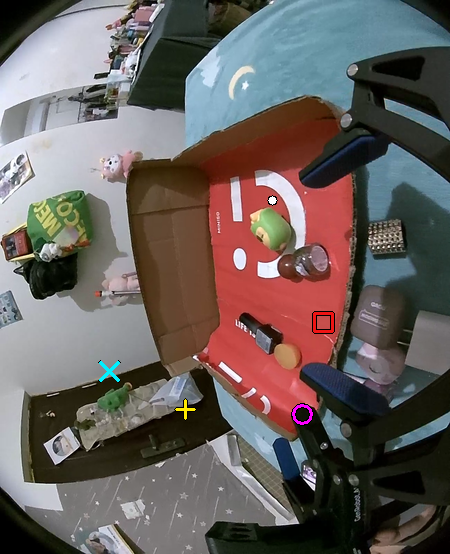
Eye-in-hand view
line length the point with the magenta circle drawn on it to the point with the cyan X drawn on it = 1655 mm.
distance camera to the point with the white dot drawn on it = 236 mm.
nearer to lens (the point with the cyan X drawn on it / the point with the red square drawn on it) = The point with the red square drawn on it.
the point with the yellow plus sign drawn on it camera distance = 1086 mm.
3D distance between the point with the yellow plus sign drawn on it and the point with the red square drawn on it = 1236 mm.
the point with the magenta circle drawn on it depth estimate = 123 mm.
